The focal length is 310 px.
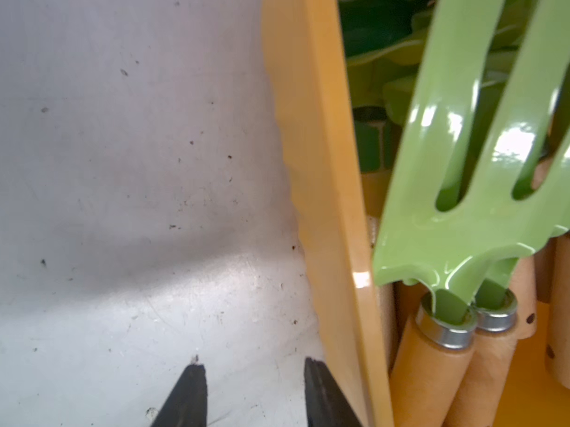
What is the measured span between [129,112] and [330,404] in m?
0.099

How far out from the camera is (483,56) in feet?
0.231

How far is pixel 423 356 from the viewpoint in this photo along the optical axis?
107 mm

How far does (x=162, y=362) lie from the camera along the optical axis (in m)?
0.130

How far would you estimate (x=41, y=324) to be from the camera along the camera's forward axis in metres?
0.106

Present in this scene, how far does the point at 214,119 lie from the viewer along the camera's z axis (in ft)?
0.364

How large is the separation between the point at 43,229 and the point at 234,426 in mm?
123

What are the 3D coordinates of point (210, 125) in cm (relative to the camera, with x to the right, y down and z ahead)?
(-2.7, -3.0, 11.1)

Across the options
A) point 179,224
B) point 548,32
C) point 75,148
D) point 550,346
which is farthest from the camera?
point 550,346

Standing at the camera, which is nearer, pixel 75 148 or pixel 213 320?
pixel 75 148

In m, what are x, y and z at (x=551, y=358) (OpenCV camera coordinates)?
(0.116, 0.060, 0.157)

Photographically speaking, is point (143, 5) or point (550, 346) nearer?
point (143, 5)

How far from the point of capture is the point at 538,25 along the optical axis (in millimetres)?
73

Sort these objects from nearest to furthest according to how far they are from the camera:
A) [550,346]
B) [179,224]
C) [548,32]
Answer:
[548,32] < [179,224] < [550,346]

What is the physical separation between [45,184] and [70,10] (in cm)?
5.2

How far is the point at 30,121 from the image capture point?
0.088 meters

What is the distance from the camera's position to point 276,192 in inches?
5.10

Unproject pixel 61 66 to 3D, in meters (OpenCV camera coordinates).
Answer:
(-0.070, -0.043, 0.088)

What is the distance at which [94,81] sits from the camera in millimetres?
92

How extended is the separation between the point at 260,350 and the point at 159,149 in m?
0.097

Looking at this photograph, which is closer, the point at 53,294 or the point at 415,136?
the point at 415,136

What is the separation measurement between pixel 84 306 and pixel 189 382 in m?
0.058

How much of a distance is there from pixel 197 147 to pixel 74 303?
0.071 meters
